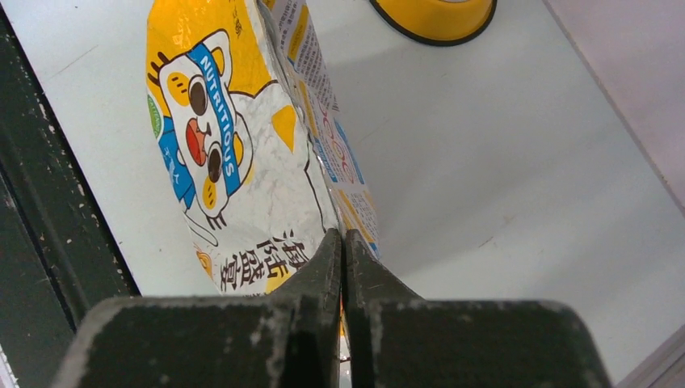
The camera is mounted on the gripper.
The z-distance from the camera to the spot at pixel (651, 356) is 18.6 in.
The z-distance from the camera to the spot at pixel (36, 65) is 15.6 in.
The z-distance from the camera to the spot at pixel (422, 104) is 18.9 in.
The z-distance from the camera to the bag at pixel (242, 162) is 7.7 in.
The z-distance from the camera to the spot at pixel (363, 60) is 18.8 in.
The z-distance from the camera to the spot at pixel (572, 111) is 20.8 in.
